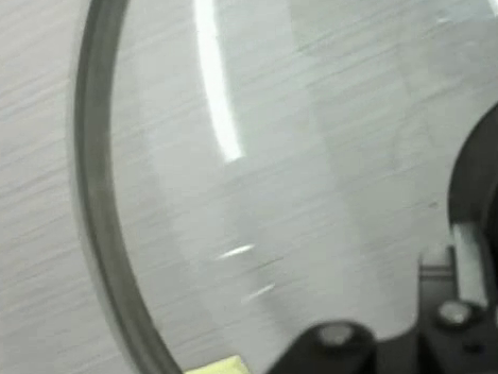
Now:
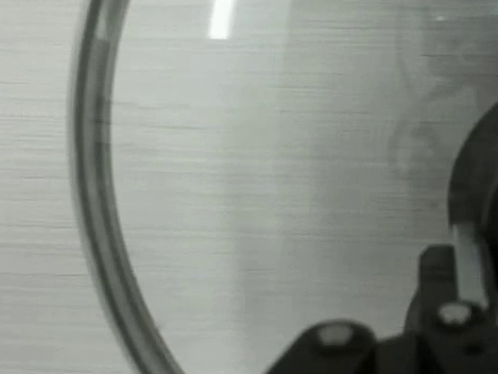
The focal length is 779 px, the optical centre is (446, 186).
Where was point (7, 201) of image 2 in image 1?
hidden
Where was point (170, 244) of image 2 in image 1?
out of view
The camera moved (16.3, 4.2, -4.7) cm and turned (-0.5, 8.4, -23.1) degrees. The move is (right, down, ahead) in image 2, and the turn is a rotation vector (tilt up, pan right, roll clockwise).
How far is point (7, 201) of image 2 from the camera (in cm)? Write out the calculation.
In image 1: hidden, so can't triangulate
Depth: about 42.0 cm
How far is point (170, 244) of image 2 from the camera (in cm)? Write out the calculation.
In image 1: out of view, so can't triangulate
Depth: about 42.0 cm
